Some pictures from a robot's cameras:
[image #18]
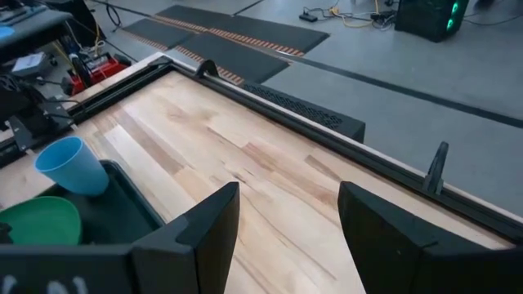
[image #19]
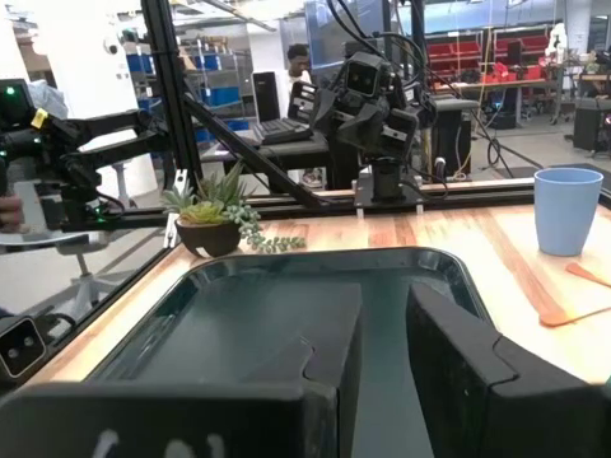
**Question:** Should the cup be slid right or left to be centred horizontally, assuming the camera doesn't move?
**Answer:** left

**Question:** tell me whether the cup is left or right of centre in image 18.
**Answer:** left

